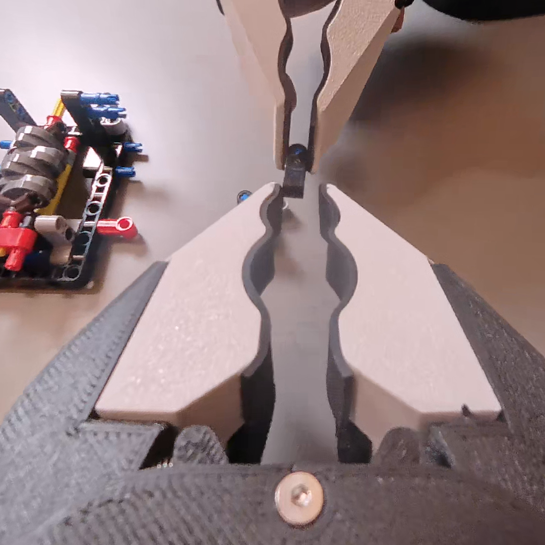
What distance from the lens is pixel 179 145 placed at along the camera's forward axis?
8.37 inches

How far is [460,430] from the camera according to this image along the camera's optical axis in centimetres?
6.3

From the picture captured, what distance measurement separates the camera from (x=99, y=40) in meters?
0.246

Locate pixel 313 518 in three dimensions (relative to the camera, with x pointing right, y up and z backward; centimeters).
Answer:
(0.6, -3.0, -5.4)

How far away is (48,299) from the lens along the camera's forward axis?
0.605ft

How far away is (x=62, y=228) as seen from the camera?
0.174m

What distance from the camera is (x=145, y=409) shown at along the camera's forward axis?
2.72 inches

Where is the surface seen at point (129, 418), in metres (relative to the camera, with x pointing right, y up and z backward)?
(-0.022, -0.022, -0.069)

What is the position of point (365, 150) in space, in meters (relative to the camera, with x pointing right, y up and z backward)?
(0.051, 0.068, -0.205)

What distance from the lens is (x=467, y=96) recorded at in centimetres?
21.5

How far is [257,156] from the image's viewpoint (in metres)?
0.207

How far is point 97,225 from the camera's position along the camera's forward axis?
0.185 metres
